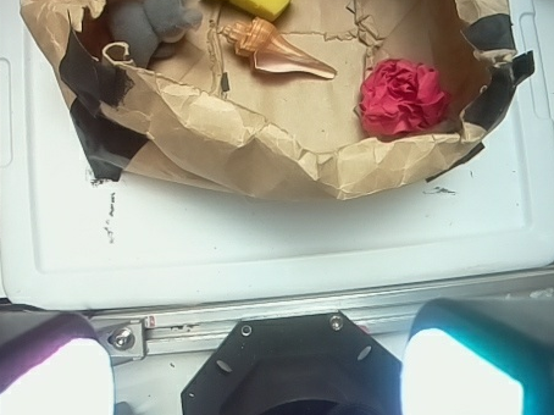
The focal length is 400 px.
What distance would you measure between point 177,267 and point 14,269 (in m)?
0.119

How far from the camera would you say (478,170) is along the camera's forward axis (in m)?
0.296

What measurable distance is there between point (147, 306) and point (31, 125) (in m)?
0.158

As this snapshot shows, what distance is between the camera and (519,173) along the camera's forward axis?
298 mm

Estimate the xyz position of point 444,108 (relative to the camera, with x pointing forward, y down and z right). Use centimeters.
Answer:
(26.0, -6.3, 10.7)

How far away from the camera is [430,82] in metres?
0.255

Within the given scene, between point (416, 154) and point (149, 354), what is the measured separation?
0.720 ft

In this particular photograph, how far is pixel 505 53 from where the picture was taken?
0.616 ft

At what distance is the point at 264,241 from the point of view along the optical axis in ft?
0.932

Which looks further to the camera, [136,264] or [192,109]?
[136,264]

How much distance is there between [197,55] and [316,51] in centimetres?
8.7

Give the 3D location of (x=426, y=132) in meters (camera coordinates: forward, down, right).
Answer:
(0.259, -0.047, 0.095)

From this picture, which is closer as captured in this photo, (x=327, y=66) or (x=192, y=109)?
(x=192, y=109)

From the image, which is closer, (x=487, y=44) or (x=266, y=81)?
(x=487, y=44)

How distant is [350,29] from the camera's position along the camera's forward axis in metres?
0.292

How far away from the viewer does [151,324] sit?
27.7cm

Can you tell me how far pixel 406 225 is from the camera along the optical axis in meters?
0.291

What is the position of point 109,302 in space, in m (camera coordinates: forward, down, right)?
(0.273, 0.066, -0.116)

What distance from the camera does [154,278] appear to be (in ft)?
0.907

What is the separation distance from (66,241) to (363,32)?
26.2cm

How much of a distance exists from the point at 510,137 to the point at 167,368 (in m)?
0.299
